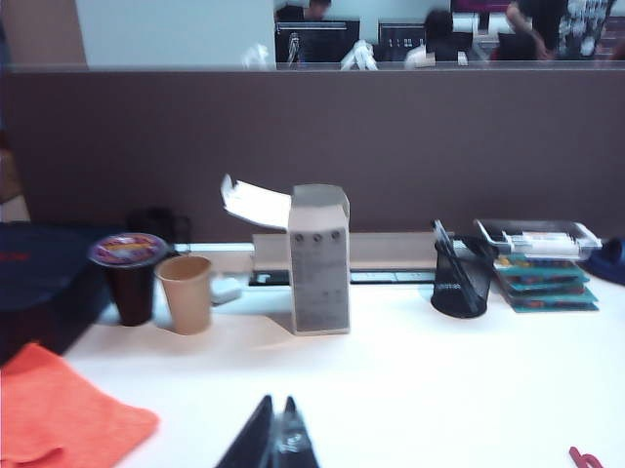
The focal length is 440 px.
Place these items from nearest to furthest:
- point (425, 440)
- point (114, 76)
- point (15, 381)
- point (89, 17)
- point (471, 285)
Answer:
point (425, 440), point (15, 381), point (471, 285), point (114, 76), point (89, 17)

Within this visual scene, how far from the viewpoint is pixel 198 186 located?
0.800m

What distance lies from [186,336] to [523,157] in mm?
627

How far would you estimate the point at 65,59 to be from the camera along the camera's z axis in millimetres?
1494

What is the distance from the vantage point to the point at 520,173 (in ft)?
2.584

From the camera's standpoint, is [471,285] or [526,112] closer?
[471,285]

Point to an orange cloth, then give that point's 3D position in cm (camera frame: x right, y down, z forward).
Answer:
[58,415], at (-28.2, 19.4, 47.7)

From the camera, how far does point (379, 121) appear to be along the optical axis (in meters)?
0.749

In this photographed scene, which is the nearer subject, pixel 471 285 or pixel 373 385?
pixel 373 385

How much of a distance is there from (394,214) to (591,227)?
37.4 centimetres

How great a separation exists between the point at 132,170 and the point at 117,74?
160 millimetres

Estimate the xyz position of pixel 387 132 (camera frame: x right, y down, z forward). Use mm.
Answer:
(113, -176, 757)

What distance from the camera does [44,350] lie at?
0.549 metres

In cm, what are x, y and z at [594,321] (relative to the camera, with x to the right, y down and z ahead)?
(39.2, 12.4, 64.0)

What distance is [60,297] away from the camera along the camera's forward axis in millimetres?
571

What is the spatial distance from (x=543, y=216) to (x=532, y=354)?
345 millimetres

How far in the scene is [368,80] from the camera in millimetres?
723

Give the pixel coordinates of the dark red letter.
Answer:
(584,458)

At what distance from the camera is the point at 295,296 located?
23.16 inches
